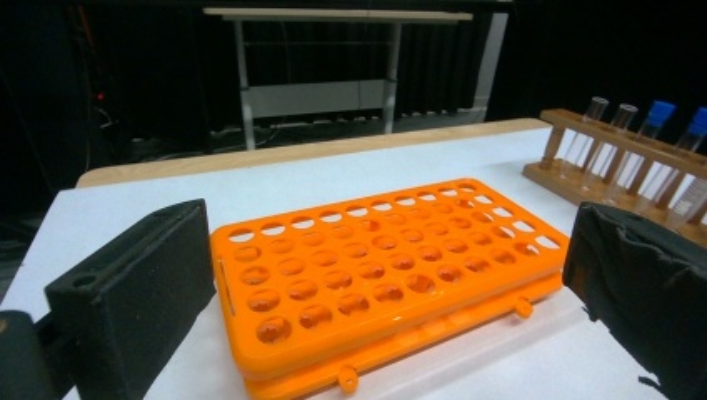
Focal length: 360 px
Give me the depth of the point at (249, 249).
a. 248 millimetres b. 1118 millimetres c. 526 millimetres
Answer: a
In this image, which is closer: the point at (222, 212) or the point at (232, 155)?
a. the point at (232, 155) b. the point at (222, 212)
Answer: b
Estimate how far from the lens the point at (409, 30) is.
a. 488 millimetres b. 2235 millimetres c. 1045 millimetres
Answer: b
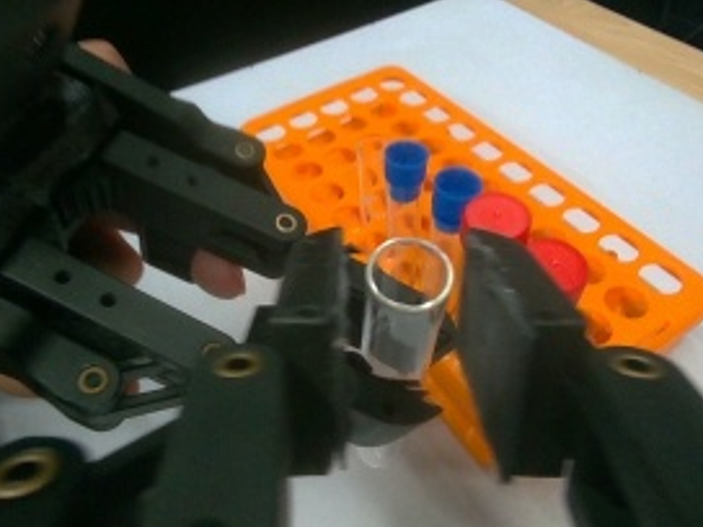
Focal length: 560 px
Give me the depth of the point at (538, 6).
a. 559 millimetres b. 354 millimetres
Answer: a
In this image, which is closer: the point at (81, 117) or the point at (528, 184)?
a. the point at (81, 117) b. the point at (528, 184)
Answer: a
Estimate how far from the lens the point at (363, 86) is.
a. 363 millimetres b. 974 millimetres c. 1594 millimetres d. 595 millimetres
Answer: a
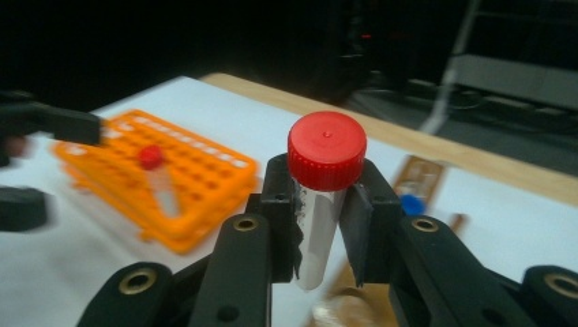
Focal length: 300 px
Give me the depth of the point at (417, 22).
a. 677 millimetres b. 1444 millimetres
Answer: b
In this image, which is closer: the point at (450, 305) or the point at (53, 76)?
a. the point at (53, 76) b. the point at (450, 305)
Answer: b
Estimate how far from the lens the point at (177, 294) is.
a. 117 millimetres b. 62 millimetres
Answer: b
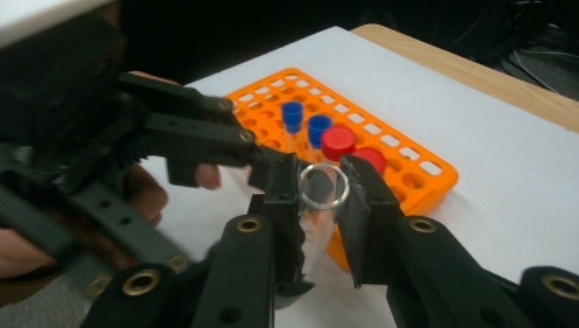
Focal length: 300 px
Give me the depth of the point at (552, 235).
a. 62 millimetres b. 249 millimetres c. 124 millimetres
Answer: b
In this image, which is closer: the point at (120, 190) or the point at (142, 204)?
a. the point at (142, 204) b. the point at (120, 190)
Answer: b
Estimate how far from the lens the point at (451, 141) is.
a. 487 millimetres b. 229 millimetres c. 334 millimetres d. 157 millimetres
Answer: c
